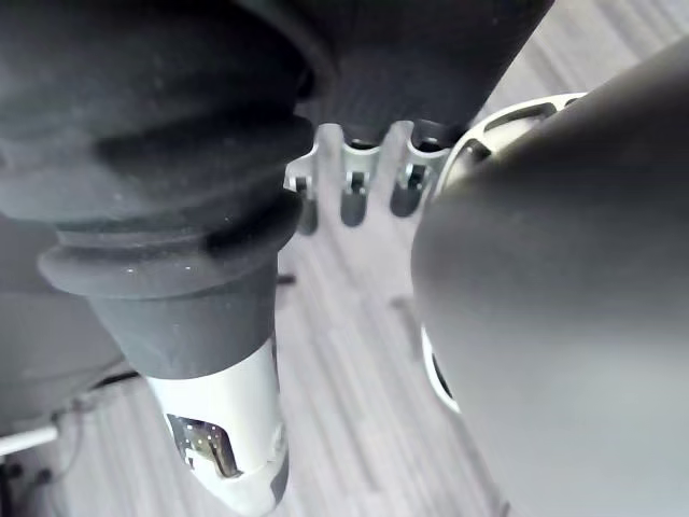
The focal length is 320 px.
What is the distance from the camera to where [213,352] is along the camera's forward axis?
0.227 feet

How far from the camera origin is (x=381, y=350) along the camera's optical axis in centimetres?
68.0

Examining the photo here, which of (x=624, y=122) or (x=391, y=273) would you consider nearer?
(x=624, y=122)

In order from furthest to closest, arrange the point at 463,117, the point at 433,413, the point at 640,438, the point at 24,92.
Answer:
the point at 433,413 → the point at 463,117 → the point at 640,438 → the point at 24,92

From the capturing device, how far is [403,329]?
660 mm

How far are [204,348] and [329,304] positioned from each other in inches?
26.28

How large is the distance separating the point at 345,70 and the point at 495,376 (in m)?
0.09

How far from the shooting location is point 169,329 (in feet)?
0.21

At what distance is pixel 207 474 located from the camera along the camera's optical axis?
0.286 feet

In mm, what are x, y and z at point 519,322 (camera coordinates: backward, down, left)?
(-88, 13, -49)

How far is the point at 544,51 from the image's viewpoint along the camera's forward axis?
1.793ft

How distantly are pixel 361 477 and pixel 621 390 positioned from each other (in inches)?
29.97

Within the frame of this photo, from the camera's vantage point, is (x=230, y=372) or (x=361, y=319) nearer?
(x=230, y=372)

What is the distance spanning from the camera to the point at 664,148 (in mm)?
64

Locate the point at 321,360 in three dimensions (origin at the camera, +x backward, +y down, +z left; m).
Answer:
(-0.745, 0.200, 0.034)

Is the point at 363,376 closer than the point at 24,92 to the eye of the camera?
No

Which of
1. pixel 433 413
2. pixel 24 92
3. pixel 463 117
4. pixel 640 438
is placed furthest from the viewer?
pixel 433 413

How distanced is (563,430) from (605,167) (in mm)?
63

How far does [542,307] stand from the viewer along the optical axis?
0.08 m

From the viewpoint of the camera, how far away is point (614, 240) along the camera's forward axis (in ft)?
0.22

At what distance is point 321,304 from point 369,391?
21.4 centimetres

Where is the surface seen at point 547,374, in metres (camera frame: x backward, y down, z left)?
(-0.081, 0.025, -0.052)
